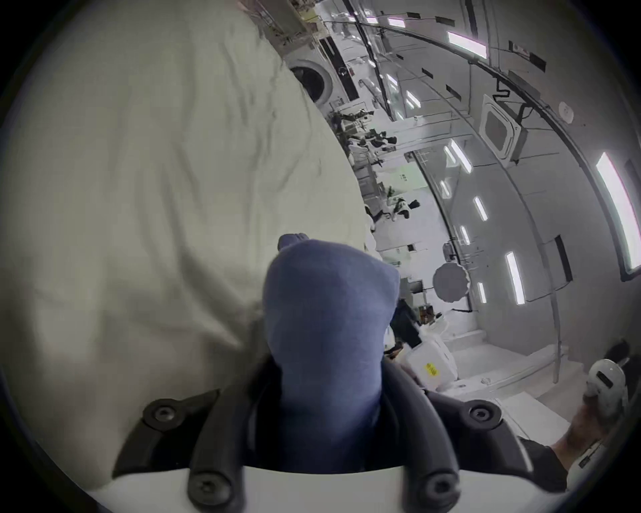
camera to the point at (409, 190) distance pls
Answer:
About 470.8 cm.
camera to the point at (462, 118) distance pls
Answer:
About 375.4 cm.
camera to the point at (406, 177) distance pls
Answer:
About 489.4 cm.
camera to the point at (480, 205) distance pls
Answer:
About 510.3 cm.
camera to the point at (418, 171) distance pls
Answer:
About 477.4 cm.
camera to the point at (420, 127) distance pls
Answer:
About 508.2 cm.
